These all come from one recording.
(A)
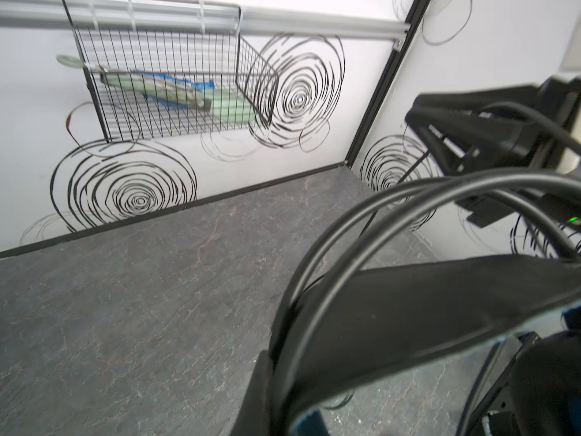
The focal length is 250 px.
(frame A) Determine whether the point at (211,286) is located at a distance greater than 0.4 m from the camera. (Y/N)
Y

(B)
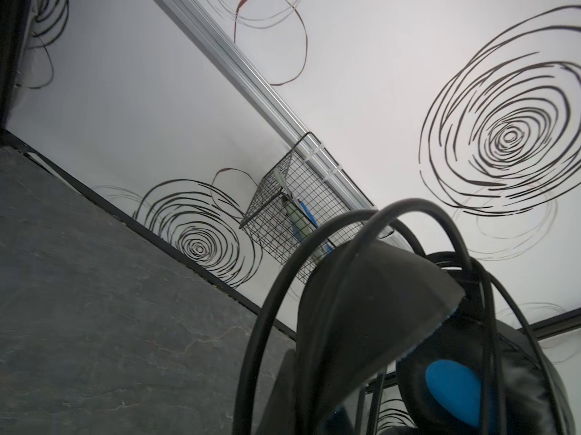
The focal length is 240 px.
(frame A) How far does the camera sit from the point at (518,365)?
Estimated at 0.154 m.

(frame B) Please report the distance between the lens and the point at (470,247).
About 0.524 m from the camera.

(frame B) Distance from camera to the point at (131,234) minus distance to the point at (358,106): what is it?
It's 0.144 m deeper.

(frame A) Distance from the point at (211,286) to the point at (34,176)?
Best guess: 0.412 m.

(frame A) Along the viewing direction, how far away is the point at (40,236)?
The camera is 0.545 m from the point at (40,236).

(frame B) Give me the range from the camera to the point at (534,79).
The camera is 0.350 m from the point at (534,79).

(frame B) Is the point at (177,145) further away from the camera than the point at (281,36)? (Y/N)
Y

